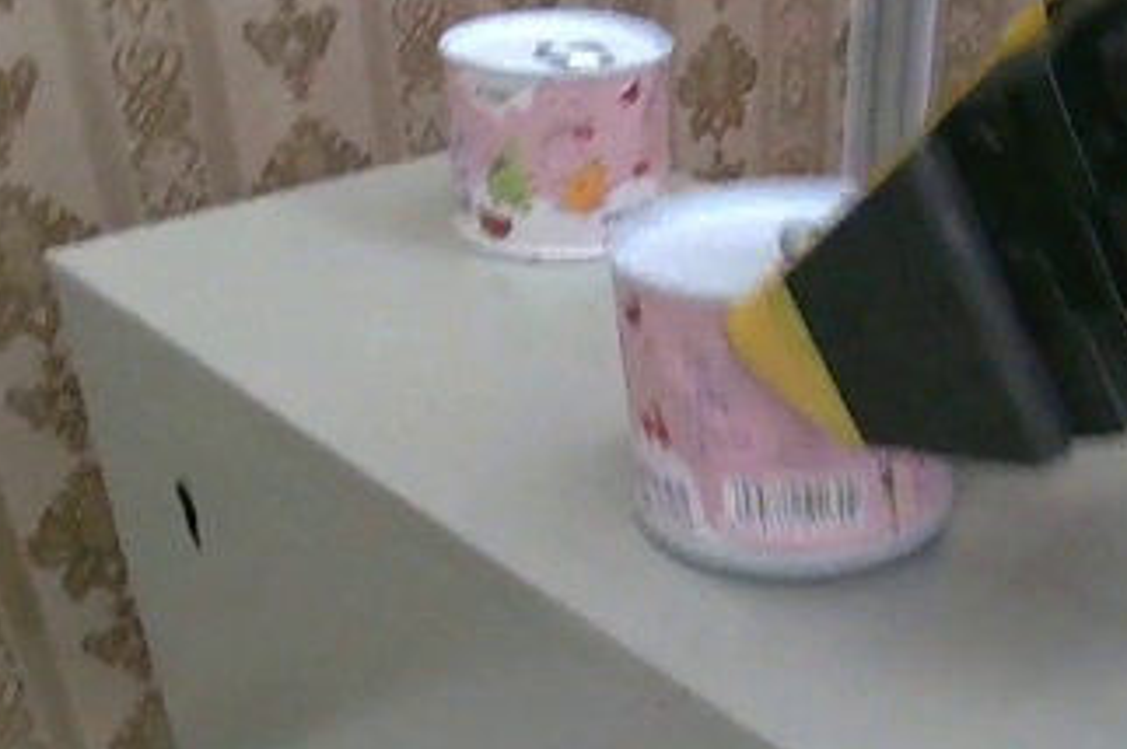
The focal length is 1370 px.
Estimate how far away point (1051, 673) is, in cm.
27.3
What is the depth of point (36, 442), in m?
0.61
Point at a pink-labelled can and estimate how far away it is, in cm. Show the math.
Location: (561, 92)
Edge pixels: (453, 136), (670, 136)
Apparent size = 670 - 453 = 217 px
Physical size ≈ 7.0 cm
Distance = focal length * physical size / apparent size = 1370 * 7.0 / 217 = 44.2 cm
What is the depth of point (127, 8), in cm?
57.2
